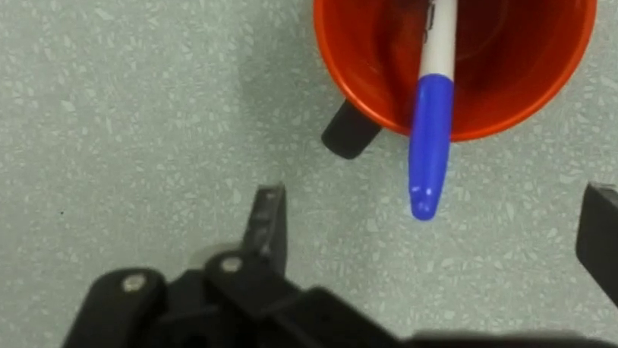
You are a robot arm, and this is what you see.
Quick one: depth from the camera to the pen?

0.175 m

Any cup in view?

Yes

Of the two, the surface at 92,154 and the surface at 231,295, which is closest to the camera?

The surface at 231,295

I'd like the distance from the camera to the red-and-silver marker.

Not in frame

